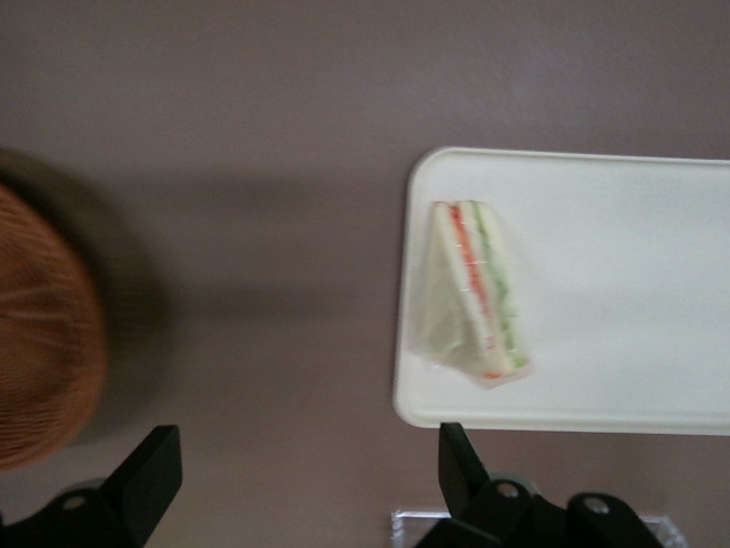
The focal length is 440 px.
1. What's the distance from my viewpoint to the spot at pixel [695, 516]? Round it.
about 49cm
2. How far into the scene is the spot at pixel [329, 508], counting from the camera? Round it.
about 49cm
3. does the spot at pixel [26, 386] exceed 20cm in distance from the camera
yes
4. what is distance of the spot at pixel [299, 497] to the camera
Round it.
about 48cm
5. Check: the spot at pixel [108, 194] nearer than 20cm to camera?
no
